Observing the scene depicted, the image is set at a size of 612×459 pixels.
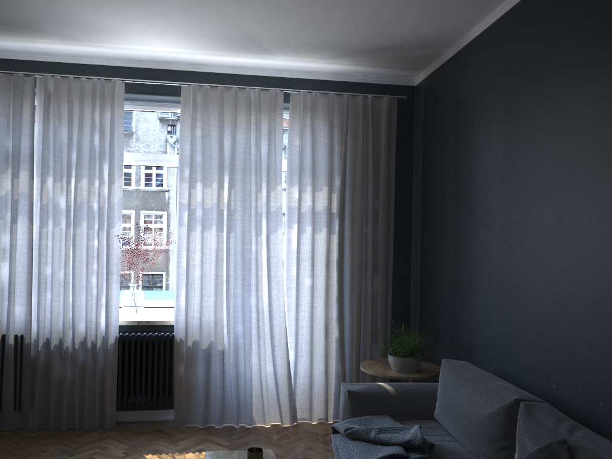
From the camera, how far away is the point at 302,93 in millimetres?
4421

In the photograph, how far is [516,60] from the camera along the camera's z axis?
3123 millimetres

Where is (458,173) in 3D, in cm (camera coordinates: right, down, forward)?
(111, -47, 388)

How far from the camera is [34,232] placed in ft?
13.6

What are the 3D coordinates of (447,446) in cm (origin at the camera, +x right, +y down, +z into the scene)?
(77, 113, 287)

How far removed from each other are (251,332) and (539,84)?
2.77 metres

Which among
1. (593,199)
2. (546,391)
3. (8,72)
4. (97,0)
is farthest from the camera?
(8,72)

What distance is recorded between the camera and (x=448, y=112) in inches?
160

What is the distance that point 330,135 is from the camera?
4486 mm

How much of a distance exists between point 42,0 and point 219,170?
5.45ft

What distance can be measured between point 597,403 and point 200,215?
3.07m

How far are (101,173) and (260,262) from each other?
4.71 feet

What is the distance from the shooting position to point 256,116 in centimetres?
439

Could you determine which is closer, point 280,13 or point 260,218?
point 280,13

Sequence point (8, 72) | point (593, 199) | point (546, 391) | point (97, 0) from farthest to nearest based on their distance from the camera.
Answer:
1. point (8, 72)
2. point (97, 0)
3. point (546, 391)
4. point (593, 199)

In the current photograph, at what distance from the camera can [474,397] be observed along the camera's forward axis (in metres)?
2.80

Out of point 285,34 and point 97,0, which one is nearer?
point 97,0

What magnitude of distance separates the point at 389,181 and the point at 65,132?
267 centimetres

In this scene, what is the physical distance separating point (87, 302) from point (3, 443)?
45.0 inches

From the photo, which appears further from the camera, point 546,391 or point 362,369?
point 362,369

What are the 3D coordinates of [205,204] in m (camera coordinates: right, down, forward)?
(-0.82, -0.27, 4.30)

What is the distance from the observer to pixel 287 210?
175 inches

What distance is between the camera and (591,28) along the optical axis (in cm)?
247
